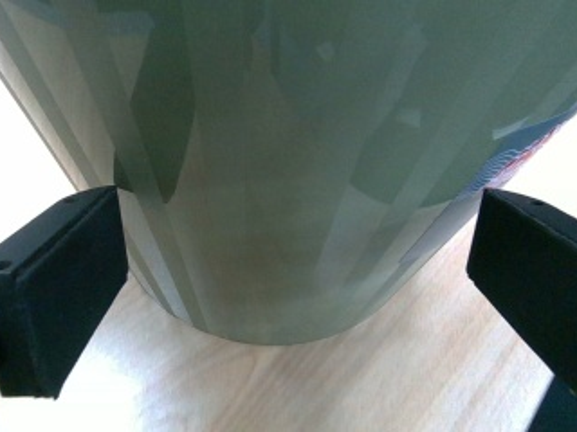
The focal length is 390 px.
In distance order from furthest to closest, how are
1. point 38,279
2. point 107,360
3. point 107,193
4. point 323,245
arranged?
point 107,360
point 323,245
point 107,193
point 38,279

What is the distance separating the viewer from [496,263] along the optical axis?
0.291ft

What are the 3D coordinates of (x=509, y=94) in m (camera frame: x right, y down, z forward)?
(0.042, -0.023, 0.075)

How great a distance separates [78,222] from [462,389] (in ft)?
0.546

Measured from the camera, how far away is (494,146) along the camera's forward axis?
0.089m

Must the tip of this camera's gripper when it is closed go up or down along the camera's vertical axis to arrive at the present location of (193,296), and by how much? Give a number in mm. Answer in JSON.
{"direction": "down", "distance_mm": 34}

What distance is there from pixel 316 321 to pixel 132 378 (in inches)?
3.16

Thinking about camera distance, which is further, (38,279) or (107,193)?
(107,193)

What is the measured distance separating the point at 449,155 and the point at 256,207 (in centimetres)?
4.4

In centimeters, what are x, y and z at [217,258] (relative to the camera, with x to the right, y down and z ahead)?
(-2.1, 1.2, 11.3)

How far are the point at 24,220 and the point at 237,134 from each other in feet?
0.588

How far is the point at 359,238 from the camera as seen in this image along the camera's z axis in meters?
0.107

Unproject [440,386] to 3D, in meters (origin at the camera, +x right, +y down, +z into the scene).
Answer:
(0.065, 0.073, 0.169)

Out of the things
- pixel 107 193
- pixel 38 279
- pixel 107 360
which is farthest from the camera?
pixel 107 360

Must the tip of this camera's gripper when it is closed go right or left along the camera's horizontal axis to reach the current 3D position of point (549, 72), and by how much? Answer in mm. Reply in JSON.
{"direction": "right", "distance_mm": 43}

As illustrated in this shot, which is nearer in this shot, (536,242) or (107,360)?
(536,242)

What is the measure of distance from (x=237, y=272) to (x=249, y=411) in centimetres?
7.2

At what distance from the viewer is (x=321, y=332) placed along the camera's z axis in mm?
167

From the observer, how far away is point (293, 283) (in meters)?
0.124

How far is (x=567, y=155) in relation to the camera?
265mm

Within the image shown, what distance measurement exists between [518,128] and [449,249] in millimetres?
138

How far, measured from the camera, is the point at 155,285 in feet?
0.484

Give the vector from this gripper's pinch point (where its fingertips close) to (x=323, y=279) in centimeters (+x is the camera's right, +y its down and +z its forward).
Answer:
(1.0, 2.5, 1.6)

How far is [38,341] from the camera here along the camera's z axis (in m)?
0.063

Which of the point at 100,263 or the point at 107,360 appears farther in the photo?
the point at 107,360

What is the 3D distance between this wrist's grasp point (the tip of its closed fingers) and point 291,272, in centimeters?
2.4

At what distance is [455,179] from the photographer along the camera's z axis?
0.081 metres
